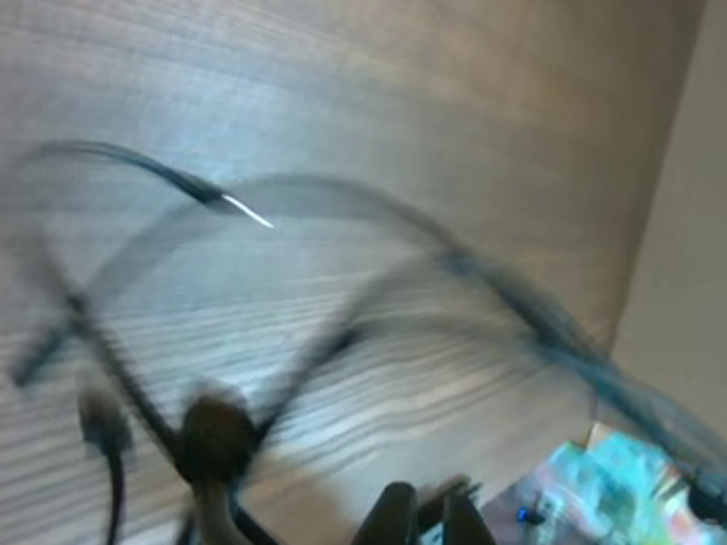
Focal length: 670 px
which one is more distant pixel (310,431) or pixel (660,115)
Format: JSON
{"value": "pixel (660,115)"}
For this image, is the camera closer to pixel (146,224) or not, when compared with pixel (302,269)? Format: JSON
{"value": true}
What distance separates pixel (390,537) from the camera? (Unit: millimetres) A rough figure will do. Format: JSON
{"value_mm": 75}
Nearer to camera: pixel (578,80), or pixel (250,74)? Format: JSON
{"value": "pixel (250,74)"}
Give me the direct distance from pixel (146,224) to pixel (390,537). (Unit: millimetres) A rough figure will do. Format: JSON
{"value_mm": 249}
